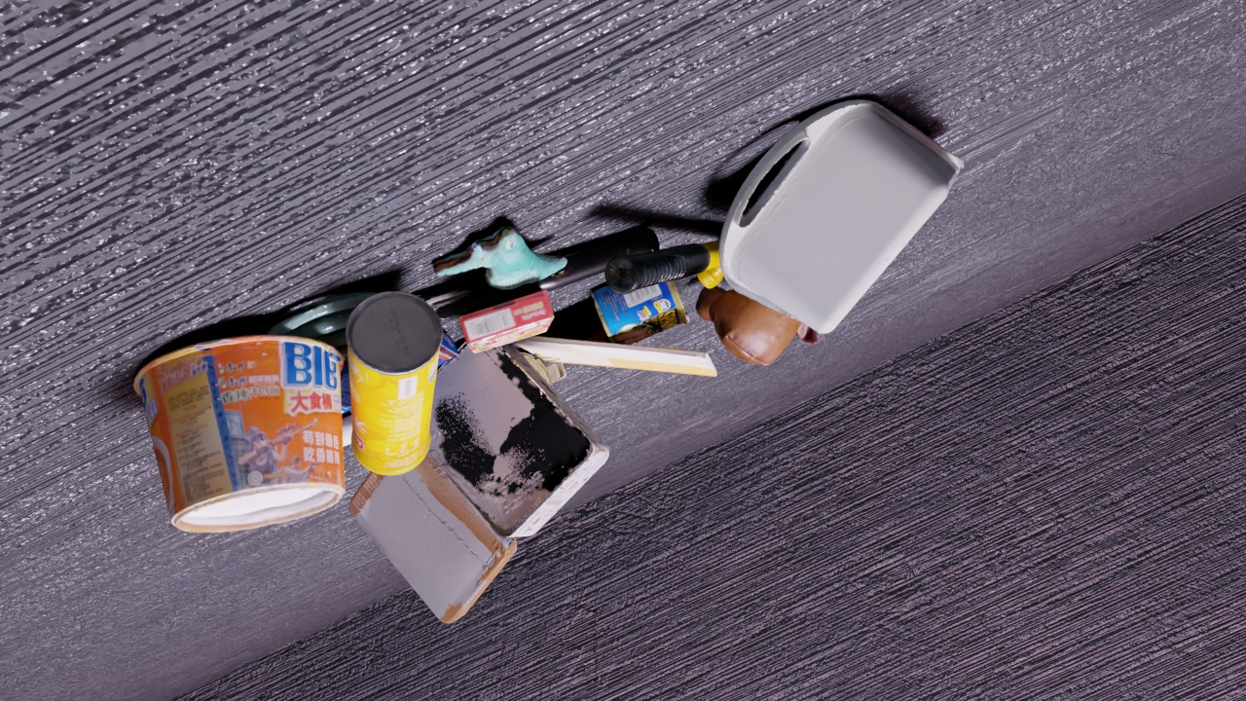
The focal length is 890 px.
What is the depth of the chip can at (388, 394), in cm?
73.8
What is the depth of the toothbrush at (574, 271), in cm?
77.3
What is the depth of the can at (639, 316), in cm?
94.4
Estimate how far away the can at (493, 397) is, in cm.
100.1
